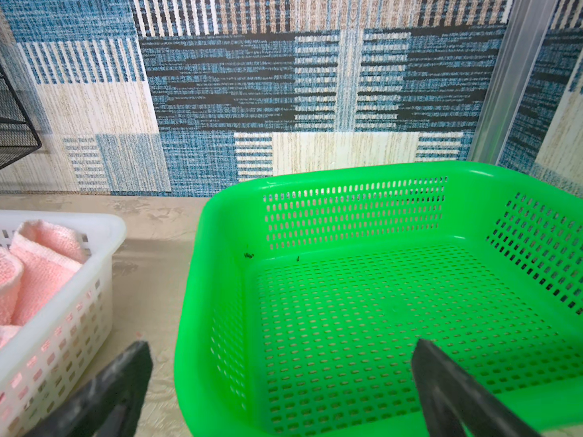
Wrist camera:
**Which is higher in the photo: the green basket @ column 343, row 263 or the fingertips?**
the green basket @ column 343, row 263

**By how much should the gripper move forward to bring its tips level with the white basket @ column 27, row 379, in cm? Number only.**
5

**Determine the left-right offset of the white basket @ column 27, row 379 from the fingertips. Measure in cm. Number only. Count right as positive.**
-16

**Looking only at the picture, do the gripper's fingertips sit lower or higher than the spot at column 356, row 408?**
higher

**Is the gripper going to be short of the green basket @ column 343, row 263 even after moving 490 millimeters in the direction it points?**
no

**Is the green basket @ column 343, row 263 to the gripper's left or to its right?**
right

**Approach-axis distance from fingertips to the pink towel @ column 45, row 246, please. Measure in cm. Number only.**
14

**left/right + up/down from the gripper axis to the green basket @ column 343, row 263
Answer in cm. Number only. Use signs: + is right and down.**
[8, 12]

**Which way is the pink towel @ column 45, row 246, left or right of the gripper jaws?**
left

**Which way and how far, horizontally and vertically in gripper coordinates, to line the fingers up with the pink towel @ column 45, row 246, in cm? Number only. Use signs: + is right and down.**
[-20, 5]

